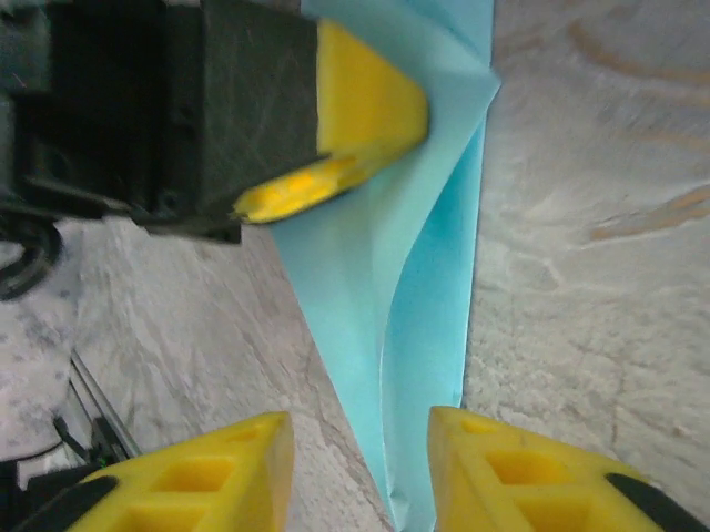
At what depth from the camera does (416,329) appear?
13.3 cm

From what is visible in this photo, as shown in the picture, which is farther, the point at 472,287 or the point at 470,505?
the point at 472,287

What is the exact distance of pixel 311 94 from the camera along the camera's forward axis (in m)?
0.108

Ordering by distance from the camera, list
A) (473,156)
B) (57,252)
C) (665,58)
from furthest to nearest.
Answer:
(57,252), (473,156), (665,58)

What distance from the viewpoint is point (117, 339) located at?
1.363ft

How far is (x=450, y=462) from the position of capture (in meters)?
0.075

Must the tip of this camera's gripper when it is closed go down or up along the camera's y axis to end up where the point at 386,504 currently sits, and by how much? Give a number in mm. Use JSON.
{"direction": "down", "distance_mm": 42}

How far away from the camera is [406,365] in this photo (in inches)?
5.34

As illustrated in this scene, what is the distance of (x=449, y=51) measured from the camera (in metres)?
0.125

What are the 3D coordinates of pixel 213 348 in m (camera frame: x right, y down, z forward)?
(-0.082, 0.047, 0.247)

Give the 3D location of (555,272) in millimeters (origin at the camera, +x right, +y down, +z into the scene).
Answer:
(47, 1, 103)

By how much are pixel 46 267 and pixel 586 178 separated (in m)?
0.168

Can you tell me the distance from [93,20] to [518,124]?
106 millimetres

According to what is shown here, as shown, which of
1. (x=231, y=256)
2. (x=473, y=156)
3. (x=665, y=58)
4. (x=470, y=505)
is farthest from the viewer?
(x=231, y=256)

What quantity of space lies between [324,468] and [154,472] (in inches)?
4.41

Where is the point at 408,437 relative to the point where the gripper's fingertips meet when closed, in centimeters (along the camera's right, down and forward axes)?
(1.5, 1.8, 4.1)

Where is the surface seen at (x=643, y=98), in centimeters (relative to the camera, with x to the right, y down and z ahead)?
(6.0, -3.5, 9.0)

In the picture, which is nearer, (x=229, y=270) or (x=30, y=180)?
(x=30, y=180)

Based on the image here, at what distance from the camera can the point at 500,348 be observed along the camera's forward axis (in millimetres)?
113

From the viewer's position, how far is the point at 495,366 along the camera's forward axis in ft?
0.373

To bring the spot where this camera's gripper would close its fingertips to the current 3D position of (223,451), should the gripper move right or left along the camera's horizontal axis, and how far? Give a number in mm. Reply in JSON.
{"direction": "left", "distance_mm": 23}

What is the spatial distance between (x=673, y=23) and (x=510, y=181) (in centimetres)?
4.4

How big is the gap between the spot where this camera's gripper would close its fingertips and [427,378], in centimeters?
4.1

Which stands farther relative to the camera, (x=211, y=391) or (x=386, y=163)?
(x=211, y=391)

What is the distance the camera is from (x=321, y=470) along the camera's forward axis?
168mm

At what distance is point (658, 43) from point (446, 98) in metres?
0.052

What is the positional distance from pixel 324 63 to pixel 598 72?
0.210 feet
